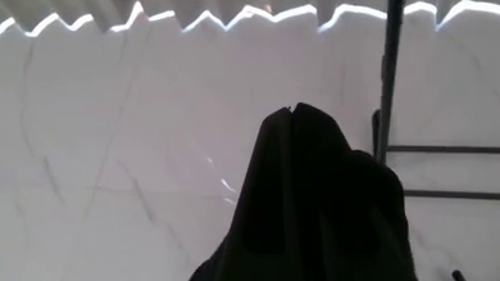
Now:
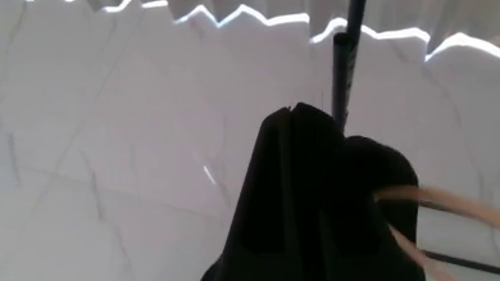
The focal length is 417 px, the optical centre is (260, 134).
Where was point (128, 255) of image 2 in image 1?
[187, 253]
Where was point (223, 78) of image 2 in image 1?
[243, 71]
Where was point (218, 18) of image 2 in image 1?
[225, 21]
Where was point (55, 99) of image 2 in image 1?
[81, 120]
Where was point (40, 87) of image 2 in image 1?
[64, 112]
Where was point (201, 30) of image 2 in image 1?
[213, 33]
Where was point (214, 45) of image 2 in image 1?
[227, 47]
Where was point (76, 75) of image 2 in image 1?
[97, 93]
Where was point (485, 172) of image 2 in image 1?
out of view
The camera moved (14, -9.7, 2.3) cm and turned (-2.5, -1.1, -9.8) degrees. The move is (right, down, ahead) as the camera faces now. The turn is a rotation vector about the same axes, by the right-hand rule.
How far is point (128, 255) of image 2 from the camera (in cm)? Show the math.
Same point in image 1: (187, 253)
Lens distortion: small
Without the rotation = (187, 253) rotated by (2.5, 1.1, 9.8) degrees = (179, 220)
Shift in x = 179 - 128 = 51 px
Pixels from centre = 179 - 260 = -81 px
Depth = (focal length * move right - pixels from centre * move ahead) / shift = (417 * 14 - (-81) * 2.3) / 51 = (5838 - (-186.3)) / 51 = 6024.3 / 51 = 118.1 cm
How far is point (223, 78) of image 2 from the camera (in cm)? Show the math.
Same point in image 1: (243, 71)
Lens distortion: small
Without the rotation = (243, 71) rotated by (2.5, 1.1, 9.8) degrees = (263, 51)
Shift in x = 263 - 223 = 40 px
Pixels from centre = 263 - 260 = 3 px
Depth = (focal length * move right - pixels from centre * move ahead) / shift = (417 * 14 - 3 * 2.3) / 40 = (5838 - 6.9) / 40 = 5831.1 / 40 = 145.8 cm
